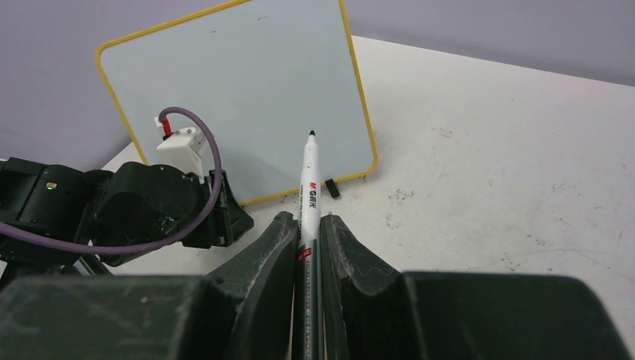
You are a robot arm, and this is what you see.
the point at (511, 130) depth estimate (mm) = 516
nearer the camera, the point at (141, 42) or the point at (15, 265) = point at (15, 265)
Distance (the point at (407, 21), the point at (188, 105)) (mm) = 501
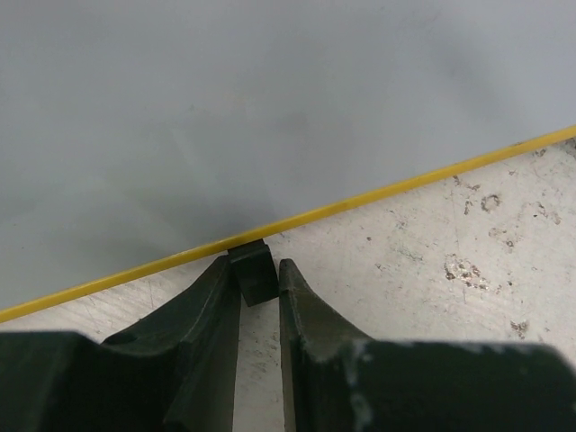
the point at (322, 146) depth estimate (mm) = 159
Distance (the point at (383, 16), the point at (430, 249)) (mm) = 97
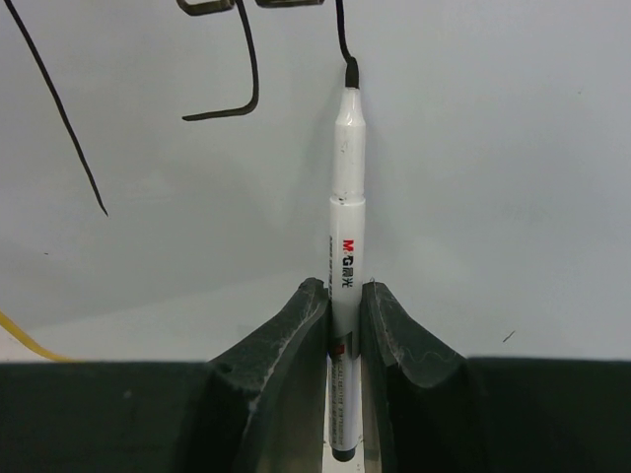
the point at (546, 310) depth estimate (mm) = 176
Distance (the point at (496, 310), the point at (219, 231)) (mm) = 120
